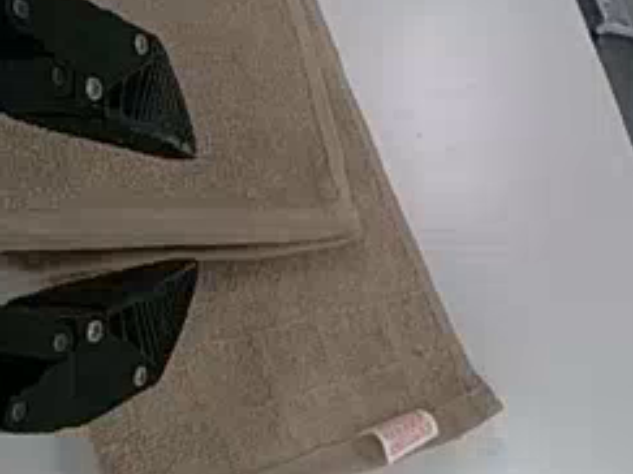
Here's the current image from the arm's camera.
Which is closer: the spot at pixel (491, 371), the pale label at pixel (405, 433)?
the pale label at pixel (405, 433)
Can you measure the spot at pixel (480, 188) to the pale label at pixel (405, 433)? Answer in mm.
165mm
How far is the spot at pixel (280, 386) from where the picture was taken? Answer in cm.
25.2cm
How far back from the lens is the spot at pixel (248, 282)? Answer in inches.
10.5in
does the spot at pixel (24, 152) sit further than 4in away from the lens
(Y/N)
Y
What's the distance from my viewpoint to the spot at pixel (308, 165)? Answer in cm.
29.4cm
